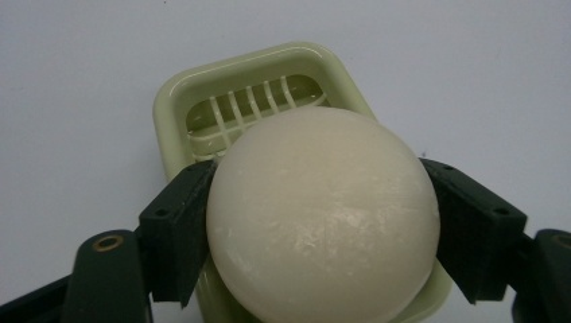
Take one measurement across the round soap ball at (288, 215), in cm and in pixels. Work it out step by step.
True span ≈ 6.1 cm
Edge pixels: (208, 215), (438, 215)
Span in pixels = 438 − 208 = 230 px
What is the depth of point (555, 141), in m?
0.154
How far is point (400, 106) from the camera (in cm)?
16.0
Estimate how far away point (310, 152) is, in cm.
7.6
